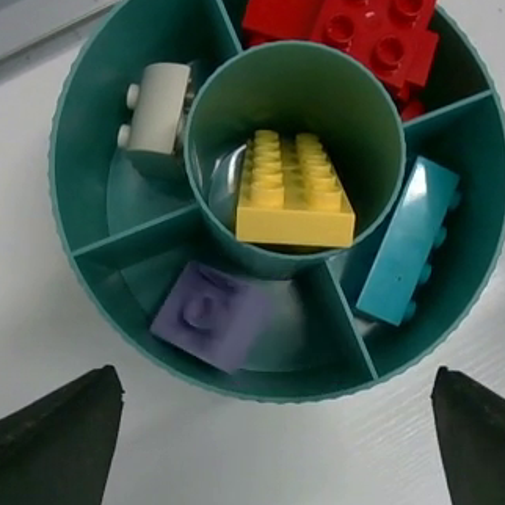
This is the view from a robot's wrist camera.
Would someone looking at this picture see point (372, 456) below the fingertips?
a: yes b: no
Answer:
a: yes
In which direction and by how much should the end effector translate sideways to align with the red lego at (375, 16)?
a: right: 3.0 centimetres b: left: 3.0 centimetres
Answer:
a: right: 3.0 centimetres
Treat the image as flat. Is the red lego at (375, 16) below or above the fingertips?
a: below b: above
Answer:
b: above
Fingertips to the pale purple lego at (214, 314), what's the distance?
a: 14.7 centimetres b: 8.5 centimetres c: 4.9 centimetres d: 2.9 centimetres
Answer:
b: 8.5 centimetres
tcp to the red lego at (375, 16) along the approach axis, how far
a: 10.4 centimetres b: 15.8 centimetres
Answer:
a: 10.4 centimetres
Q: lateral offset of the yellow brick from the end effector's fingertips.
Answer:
Right: 0.4 centimetres
